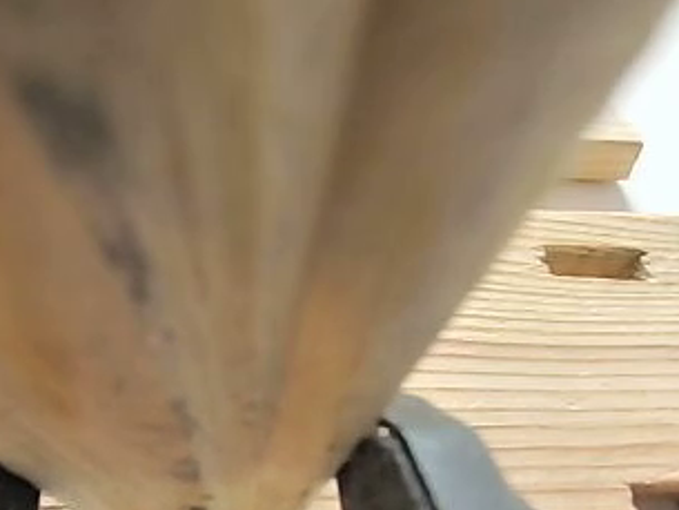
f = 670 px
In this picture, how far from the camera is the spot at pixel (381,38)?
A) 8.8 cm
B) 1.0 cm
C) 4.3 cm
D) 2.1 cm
C

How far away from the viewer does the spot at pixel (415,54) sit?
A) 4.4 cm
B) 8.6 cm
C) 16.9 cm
A

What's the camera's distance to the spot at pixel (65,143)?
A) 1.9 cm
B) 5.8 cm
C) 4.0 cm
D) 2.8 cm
C

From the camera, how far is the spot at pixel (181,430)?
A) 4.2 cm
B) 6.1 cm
B

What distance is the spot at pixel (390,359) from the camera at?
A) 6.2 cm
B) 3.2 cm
A

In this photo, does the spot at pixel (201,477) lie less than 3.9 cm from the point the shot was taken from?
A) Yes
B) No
B

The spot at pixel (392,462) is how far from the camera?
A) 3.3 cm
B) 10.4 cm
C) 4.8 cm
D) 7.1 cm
D

